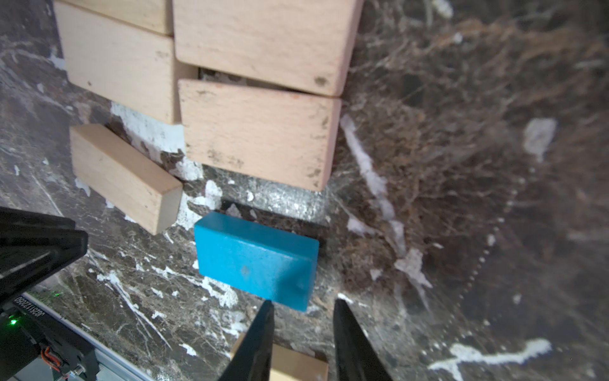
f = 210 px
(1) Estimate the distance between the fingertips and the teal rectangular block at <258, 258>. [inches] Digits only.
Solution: 1.2
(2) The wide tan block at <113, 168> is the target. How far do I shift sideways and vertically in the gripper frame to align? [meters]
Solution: left 0.099 / up 0.048
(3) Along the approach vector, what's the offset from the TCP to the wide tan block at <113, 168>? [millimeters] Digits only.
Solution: 40
